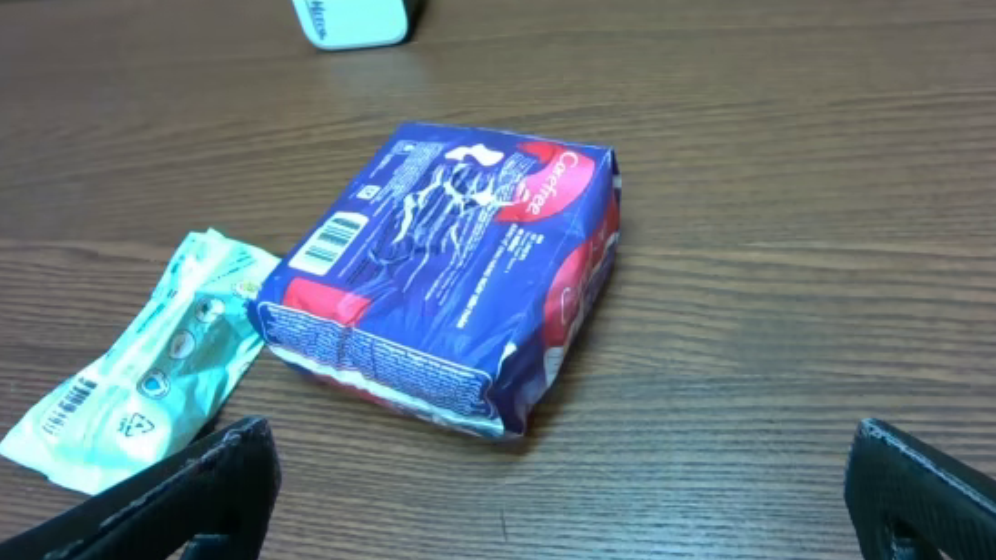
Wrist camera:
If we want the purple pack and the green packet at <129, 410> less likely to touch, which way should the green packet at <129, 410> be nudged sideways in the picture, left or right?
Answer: Left.
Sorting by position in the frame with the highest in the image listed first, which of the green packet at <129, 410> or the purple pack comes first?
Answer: The purple pack.
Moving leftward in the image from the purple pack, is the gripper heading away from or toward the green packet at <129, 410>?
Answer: Toward.
